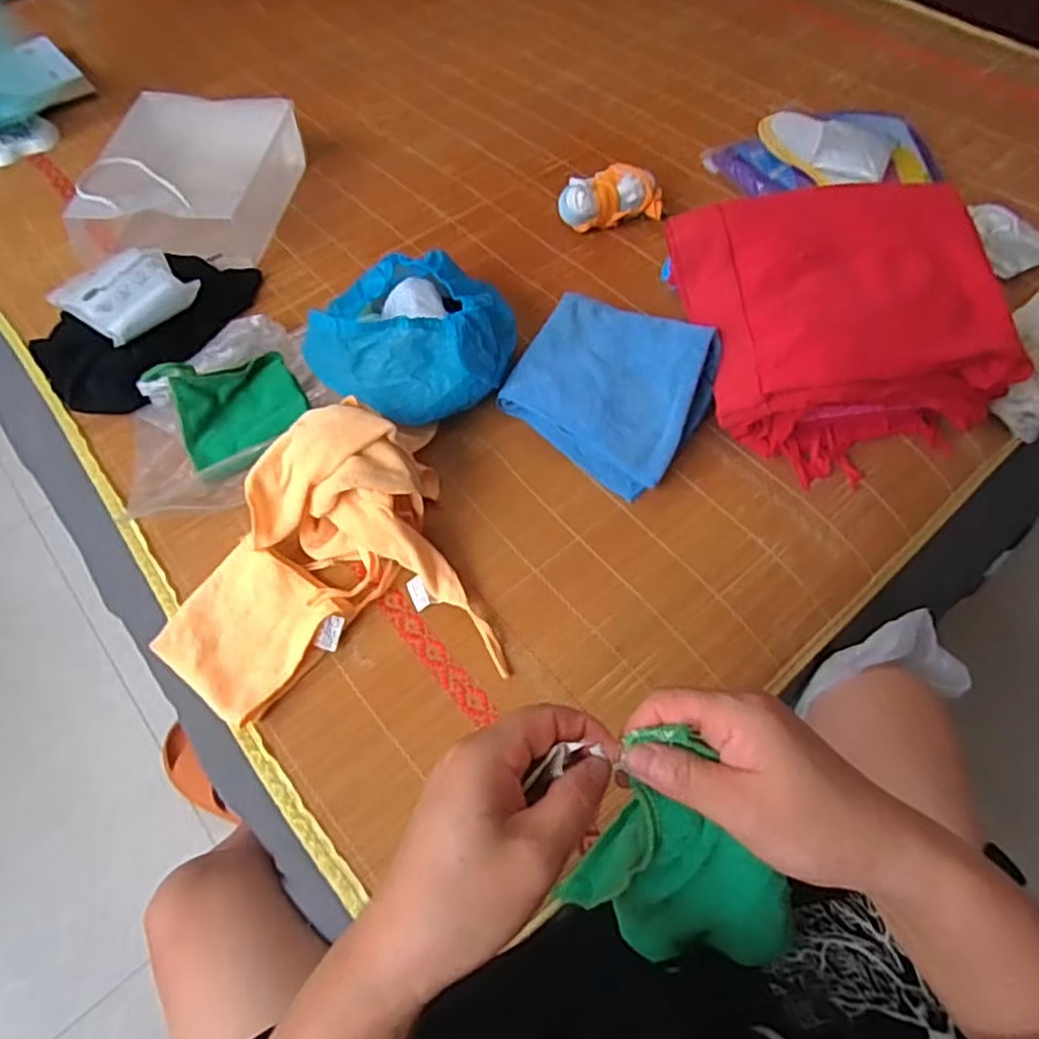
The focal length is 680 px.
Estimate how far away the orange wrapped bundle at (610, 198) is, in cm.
82.6
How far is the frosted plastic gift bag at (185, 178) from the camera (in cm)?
84.5
